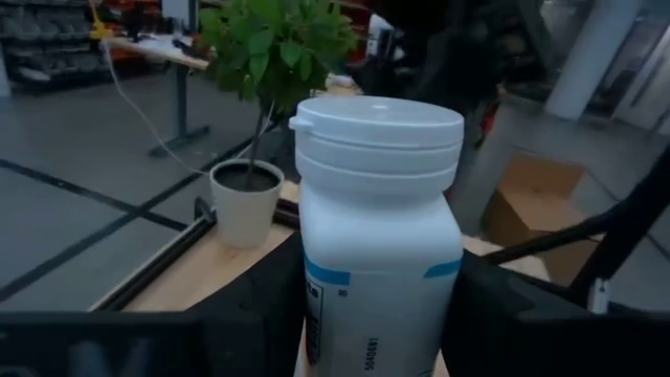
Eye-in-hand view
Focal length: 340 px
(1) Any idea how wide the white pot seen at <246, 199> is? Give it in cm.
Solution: Close to 11.1 cm.
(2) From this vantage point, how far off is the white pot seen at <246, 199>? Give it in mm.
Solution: Depth: 592 mm.
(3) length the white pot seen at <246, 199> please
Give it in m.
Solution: I make the white pot seen at <246, 199> about 0.173 m.
